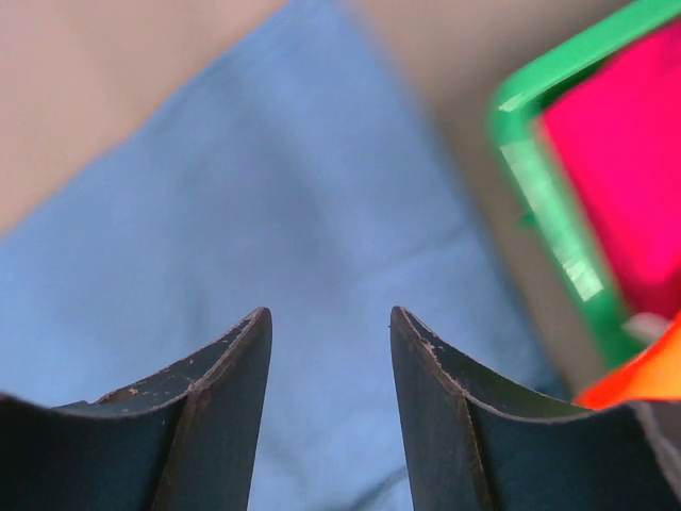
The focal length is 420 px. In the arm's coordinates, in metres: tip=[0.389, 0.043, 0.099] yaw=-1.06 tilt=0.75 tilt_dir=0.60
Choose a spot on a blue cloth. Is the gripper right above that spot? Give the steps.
Blue cloth: pixel (292, 186)
Where the gripper would land: (343, 277)
Error right in the picture ≈ -0.028 m
Error up in the picture ≈ 0.048 m
Picture right, in the arm's axes = (cos(yaw), sin(yaw)) = (cos(-1.06), sin(-1.06)) = (0.489, -0.872)
Picture up, in the arm's axes = (-sin(yaw), cos(yaw)) = (0.872, 0.489)
Move = error right * picture right + error up * picture up = -0.028 * (0.489, -0.872) + 0.048 * (0.872, 0.489) = (0.028, 0.048) m
Target = tip + move = (0.389, 0.043) + (0.028, 0.048) = (0.417, 0.091) m
Distance to move = sqrt(0.028^2 + 0.048^2) = 0.056 m
Lined up (within 0.02 m)? 0.056 >= 0.02, so no
